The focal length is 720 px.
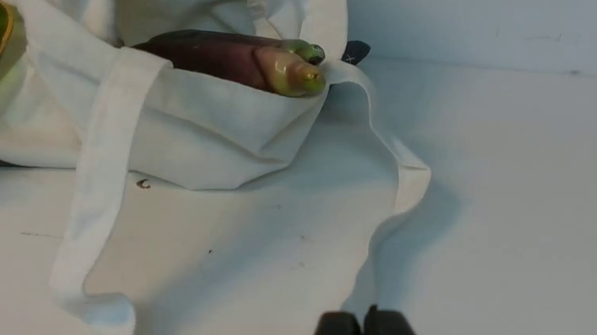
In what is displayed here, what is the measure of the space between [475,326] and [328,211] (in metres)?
0.112

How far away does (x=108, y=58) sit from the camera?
0.365 metres

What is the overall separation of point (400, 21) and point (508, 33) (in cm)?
8.2

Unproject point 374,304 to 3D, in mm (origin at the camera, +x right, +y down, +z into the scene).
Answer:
(37, 67, 347)

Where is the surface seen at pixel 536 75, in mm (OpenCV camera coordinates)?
(185, -72, 553)

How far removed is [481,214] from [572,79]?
20.1 centimetres

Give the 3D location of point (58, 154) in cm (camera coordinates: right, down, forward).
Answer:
(-14.0, -0.8, 42.4)

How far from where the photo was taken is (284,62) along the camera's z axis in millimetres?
381

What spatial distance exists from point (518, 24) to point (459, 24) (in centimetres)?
4.3

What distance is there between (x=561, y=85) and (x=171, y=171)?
0.308 meters

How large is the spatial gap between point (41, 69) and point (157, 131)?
71mm

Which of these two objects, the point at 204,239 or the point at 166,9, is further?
the point at 166,9

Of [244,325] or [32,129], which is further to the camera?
[32,129]

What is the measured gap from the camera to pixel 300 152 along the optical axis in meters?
0.459

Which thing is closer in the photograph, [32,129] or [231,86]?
[231,86]

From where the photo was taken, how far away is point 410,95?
1.705 feet

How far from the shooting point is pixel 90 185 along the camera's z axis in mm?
324

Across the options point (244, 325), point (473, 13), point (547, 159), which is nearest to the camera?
point (244, 325)

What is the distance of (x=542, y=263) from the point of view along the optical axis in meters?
0.376

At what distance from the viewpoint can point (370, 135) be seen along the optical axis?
0.482 metres

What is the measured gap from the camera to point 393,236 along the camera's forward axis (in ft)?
1.282

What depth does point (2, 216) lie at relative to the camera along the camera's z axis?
390 millimetres

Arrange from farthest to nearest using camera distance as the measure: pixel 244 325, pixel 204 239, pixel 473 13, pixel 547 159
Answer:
pixel 473 13 → pixel 547 159 → pixel 204 239 → pixel 244 325
